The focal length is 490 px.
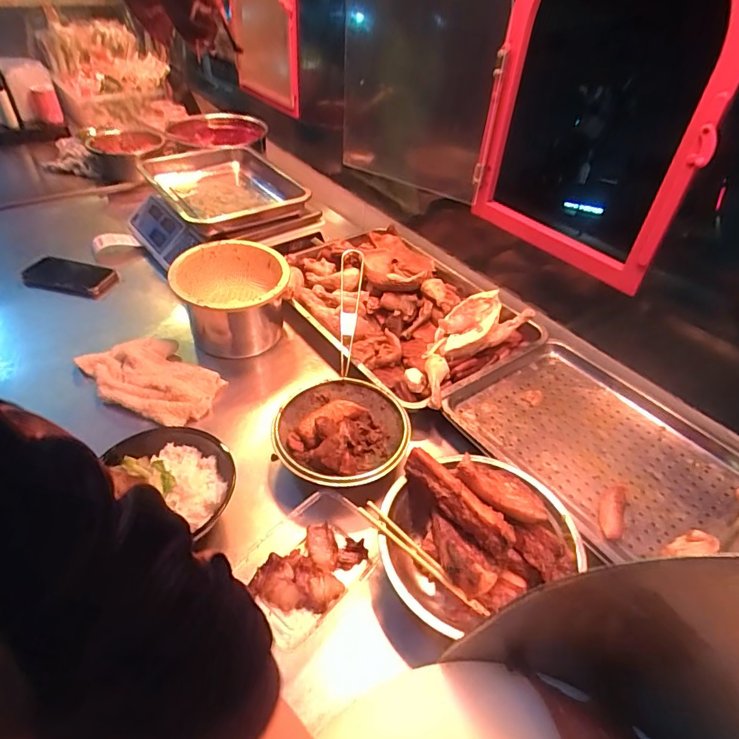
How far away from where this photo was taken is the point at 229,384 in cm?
81.4

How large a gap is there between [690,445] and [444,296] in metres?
0.462

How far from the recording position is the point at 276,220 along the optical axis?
1031 millimetres

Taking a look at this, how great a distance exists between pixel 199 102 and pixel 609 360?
60.31 inches

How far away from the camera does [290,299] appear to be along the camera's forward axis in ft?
3.015

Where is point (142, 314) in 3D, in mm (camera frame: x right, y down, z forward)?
(-451, -109, 974)

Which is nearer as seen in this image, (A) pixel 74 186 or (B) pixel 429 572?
(B) pixel 429 572

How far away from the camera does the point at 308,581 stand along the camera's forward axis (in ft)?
1.790

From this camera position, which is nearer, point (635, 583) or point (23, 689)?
point (23, 689)

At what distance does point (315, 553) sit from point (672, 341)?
823 mm

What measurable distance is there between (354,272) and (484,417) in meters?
0.404

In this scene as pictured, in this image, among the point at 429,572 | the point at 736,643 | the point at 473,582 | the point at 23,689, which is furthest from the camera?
the point at 429,572

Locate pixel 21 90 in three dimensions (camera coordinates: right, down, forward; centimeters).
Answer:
(-110.7, -88.7, 155.8)

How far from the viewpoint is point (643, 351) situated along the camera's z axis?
97.6 cm

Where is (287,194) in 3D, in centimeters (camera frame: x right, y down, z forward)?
(-18.1, -38.6, 107.8)

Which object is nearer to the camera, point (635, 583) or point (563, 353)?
point (635, 583)

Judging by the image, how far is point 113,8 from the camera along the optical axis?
5.064 ft

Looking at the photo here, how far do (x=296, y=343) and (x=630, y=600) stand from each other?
2.134ft

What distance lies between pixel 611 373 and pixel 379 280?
1.433 feet

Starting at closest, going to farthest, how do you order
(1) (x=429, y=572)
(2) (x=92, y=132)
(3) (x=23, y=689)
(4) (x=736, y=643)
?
(3) (x=23, y=689)
(4) (x=736, y=643)
(1) (x=429, y=572)
(2) (x=92, y=132)

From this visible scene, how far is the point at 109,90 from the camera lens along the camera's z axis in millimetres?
1532

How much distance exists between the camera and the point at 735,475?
0.670 m

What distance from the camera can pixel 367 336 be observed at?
867 mm
